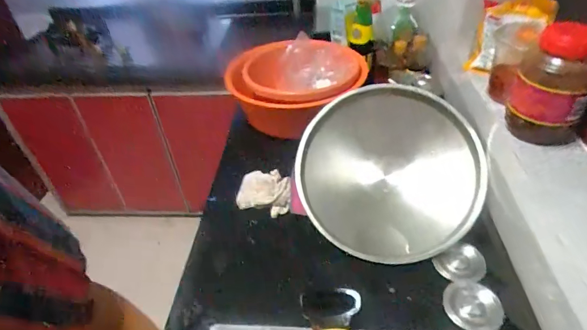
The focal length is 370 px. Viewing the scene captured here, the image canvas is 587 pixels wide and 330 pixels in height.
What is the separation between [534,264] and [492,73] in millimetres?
346

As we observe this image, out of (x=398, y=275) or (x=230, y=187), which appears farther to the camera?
(x=230, y=187)

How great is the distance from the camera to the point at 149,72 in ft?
4.251

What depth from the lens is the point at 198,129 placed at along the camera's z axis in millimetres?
1325

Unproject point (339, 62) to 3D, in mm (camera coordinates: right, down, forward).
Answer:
(125, -281, 1029)

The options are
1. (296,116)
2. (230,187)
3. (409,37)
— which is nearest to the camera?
(296,116)

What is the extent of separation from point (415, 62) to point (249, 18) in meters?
1.017

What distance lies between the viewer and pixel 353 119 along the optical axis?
0.772 meters

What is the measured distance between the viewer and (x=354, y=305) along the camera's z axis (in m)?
0.561

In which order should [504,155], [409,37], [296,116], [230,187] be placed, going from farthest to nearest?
[230,187]
[409,37]
[296,116]
[504,155]

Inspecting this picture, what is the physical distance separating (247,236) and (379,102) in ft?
1.227

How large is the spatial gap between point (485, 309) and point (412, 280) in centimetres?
11.4

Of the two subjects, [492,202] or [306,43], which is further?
[306,43]

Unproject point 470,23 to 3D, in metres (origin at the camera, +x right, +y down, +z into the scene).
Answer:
(0.423, -0.338, 0.896)

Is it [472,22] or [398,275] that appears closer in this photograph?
[398,275]

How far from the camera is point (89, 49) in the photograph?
53.19 inches

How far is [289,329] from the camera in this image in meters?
0.573

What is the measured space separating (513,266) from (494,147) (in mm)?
202

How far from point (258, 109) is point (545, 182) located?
0.604 metres

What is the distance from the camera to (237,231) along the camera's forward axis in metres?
0.756

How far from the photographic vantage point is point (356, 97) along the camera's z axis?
755mm

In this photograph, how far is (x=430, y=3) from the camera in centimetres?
104.6

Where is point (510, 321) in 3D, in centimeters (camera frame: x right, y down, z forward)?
(31.3, 22.6, 54.1)
